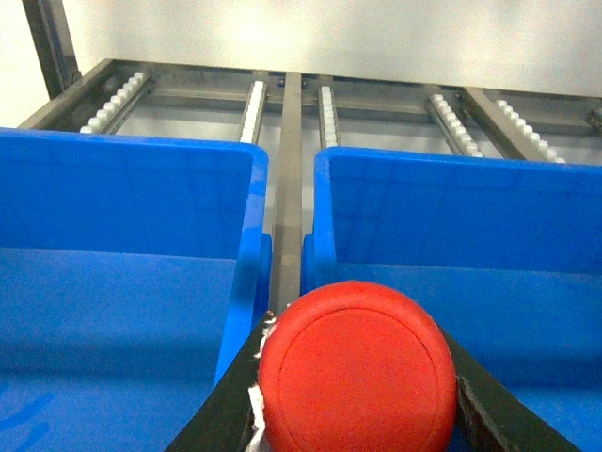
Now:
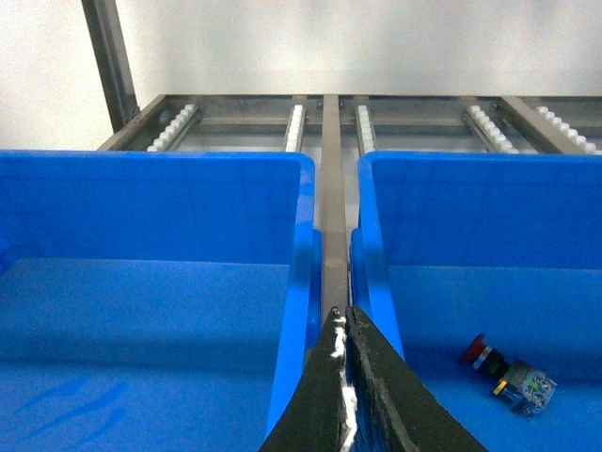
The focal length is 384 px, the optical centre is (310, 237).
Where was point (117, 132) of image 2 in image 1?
[53, 98]
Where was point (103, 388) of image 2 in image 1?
[24, 399]
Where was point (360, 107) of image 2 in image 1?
[324, 88]
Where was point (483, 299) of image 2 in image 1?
[435, 301]
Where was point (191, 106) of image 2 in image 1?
[141, 75]
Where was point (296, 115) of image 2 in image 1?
[256, 92]
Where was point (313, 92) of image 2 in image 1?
[275, 68]
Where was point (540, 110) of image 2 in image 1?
[499, 104]
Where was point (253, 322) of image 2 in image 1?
[198, 323]
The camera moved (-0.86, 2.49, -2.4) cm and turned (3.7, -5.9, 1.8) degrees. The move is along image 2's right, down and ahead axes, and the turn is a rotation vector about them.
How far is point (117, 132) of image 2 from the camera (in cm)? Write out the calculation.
In image 1: (53, 98)
Lens distortion: small
Corrected for the turn = (53, 98) rotated by (-3.7, 5.9, -1.8) degrees = (108, 140)
Shift in x = 108 − 117 = -9 px, too small to triangulate
Estimated depth ≈ 86.0 cm
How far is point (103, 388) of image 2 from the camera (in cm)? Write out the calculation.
In image 1: (24, 399)
Lens distortion: small
Corrected for the turn = (24, 399) rotated by (-3.7, 5.9, -1.8) degrees = (79, 425)
Shift in y = 425 − 388 = 37 px
Pixels from centre = 425 − 237 = 188 px
Depth = (focal length × move down − pixels from centre × move ahead) ÷ shift = (384 × 2.49 − 188 × (-2.4)) ÷ 37 = (956.16 − (-451.2)) ÷ 37 = 1407.36 ÷ 37 = 38.0 cm
